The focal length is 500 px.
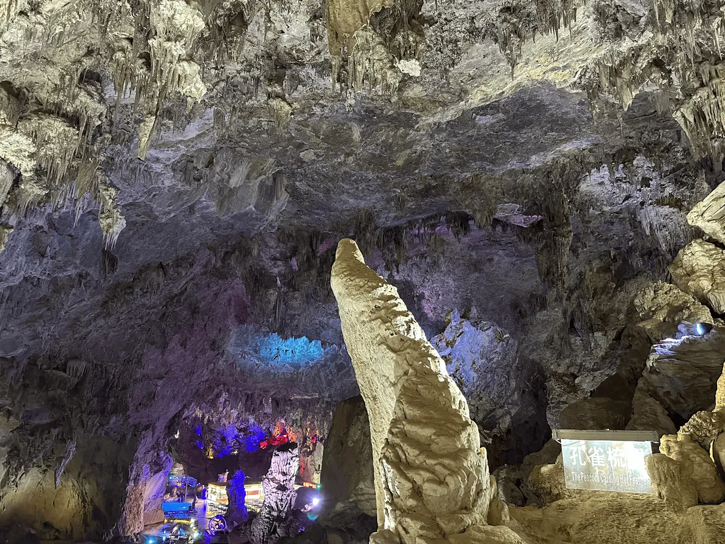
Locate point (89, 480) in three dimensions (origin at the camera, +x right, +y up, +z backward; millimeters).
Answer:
(-8757, -6667, -16125)

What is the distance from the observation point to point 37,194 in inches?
309

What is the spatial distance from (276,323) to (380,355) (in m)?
11.6

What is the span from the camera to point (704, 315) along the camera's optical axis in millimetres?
9766

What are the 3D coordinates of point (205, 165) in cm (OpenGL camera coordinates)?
(-302, 205, -969)

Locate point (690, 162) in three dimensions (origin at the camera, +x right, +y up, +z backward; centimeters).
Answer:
(633, 210, -970)

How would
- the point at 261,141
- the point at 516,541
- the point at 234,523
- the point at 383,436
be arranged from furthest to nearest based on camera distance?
the point at 234,523 > the point at 261,141 > the point at 383,436 > the point at 516,541

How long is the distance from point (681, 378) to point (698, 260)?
2.26 metres

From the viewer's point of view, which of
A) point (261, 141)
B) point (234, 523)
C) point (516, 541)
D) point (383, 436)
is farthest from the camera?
point (234, 523)

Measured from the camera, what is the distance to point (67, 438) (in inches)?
592

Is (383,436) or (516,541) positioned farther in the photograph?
(383,436)

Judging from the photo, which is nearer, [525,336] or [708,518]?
[708,518]

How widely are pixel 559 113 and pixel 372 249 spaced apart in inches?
219

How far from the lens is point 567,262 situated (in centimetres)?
1248

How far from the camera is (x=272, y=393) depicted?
21.6m

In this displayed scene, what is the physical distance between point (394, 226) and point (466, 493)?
33.0ft

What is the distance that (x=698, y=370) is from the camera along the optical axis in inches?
368

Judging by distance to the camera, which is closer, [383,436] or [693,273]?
[383,436]

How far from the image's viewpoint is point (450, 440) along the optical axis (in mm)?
3354

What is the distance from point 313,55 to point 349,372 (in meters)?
14.0

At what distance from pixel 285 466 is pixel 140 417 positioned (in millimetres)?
10136

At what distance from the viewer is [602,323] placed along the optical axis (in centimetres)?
1373

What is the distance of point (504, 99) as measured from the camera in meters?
8.01
